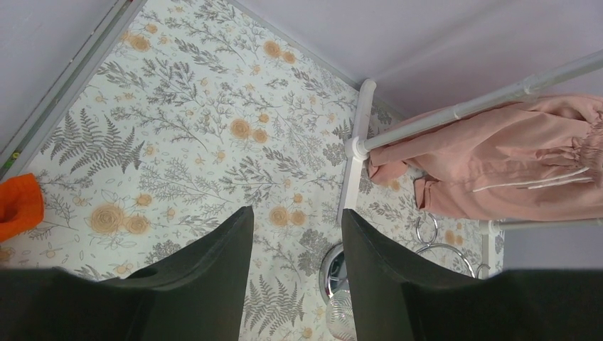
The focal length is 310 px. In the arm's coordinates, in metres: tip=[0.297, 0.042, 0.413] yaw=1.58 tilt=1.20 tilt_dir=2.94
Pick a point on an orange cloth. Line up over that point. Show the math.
Orange cloth: at (21, 202)
Going straight down, the gripper lands at: (179, 242)
Gap right in the image ≈ -0.202 m
Gap up in the image ≈ 0.045 m
Image right, in the arm's axes = (cos(yaw), sin(yaw)) = (cos(1.58), sin(1.58)) = (-0.009, 1.000)
Image up, in the arm's axes = (-sin(yaw), cos(yaw)) = (-1.000, -0.009)
Move = gap right × image right + gap up × image up = -0.202 × (-0.009, 1.000) + 0.045 × (-1.000, -0.009) = (-0.043, -0.202) m
New position = tip + move = (0.297, 0.042) + (-0.043, -0.202) = (0.254, -0.160) m
Length of the move = √((-0.043)² + (-0.202)²) = 0.207 m
Lined up already (within 0.02 m)? 0.207 ≥ 0.02, so no
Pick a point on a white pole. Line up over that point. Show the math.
White pole: at (589, 63)
Going straight down, the gripper lands at: (179, 242)
Gap right in the image ≈ 0.366 m
Gap up in the image ≈ 0.198 m
Image right, in the arm's axes = (cos(yaw), sin(yaw)) = (cos(1.58), sin(1.58)) = (-0.009, 1.000)
Image up, in the arm's axes = (-sin(yaw), cos(yaw)) = (-1.000, -0.009)
Move = gap right × image right + gap up × image up = 0.366 × (-0.009, 1.000) + 0.198 × (-1.000, -0.009) = (-0.201, 0.364) m
New position = tip + move = (0.297, 0.042) + (-0.201, 0.364) = (0.096, 0.406) m
Length of the move = √((-0.201)² + 0.364²) = 0.416 m
Lined up already (within 0.02 m)? 0.416 ≥ 0.02, so no
